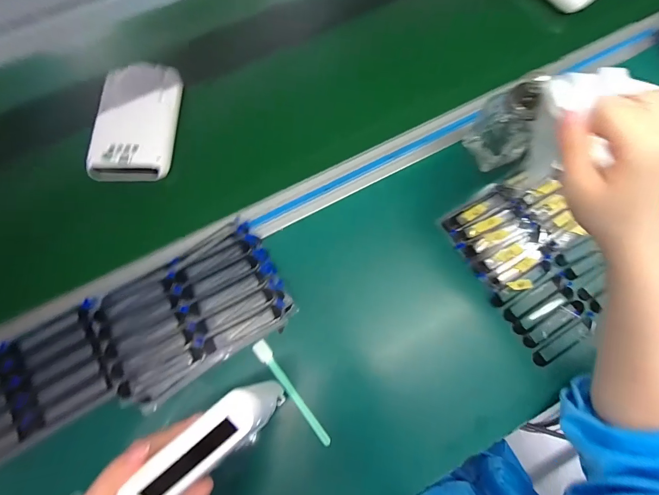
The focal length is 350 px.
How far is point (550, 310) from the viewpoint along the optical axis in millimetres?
372

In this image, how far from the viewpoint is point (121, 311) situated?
1.098 feet

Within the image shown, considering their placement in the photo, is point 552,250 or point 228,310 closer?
point 228,310

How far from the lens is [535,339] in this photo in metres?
0.363

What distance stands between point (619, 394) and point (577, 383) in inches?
2.23

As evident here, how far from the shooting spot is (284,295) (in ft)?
1.139

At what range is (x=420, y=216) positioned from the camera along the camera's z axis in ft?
1.538

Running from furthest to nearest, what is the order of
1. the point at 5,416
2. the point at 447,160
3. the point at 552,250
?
the point at 447,160 → the point at 552,250 → the point at 5,416

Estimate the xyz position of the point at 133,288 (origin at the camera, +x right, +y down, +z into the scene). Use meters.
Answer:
(-0.198, 0.041, 0.349)

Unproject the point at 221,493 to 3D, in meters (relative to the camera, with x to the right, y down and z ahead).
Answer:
(-0.099, 0.225, 0.317)

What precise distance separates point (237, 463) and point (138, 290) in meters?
0.194

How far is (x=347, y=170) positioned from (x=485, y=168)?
0.167 metres

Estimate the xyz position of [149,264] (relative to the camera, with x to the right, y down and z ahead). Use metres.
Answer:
(-0.190, 0.018, 0.365)

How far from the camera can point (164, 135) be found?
1.365 ft

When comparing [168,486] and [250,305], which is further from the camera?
[250,305]

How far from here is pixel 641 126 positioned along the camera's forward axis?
21.8 cm

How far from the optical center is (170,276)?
1.141 feet

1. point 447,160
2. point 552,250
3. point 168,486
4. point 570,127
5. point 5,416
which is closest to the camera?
point 168,486

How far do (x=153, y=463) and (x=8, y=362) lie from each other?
0.250m

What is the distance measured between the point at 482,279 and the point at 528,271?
52 mm

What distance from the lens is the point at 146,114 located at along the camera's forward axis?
420mm

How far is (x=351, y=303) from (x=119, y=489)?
0.332 metres
